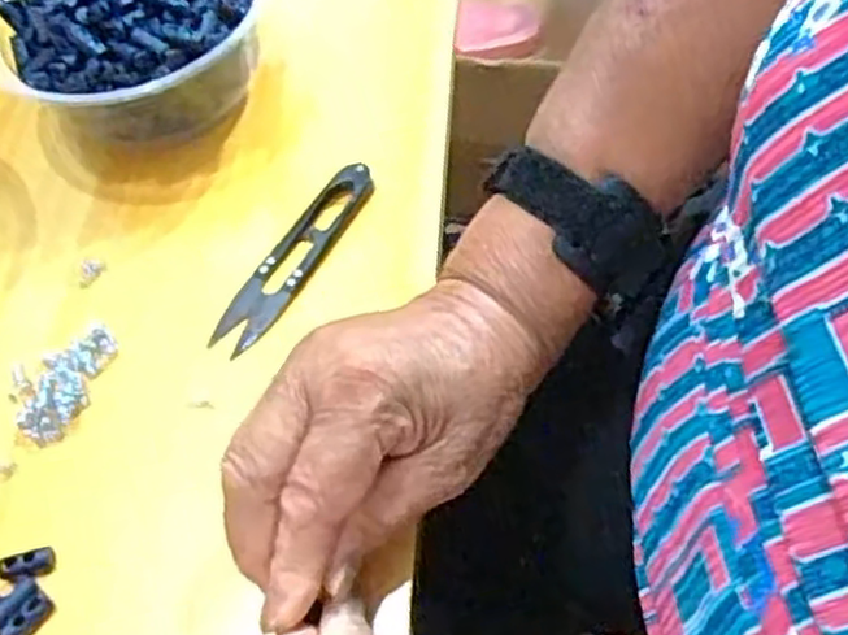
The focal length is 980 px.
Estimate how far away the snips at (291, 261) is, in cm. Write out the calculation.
Edges: (362, 164), (216, 345)
Real size ≈ 10.1 cm
Apparent size = √((362 - 216)² + (345 - 164)²) = 233 px
Depth = focal length · real size / apparent size = 980 · 10.1 / 233 = 42.5 cm
